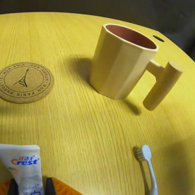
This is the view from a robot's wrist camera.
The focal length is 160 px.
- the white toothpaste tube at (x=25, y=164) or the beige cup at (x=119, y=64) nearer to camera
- the white toothpaste tube
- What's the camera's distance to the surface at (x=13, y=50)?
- 10.0 in
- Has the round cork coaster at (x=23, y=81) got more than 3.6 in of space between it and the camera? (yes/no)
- yes
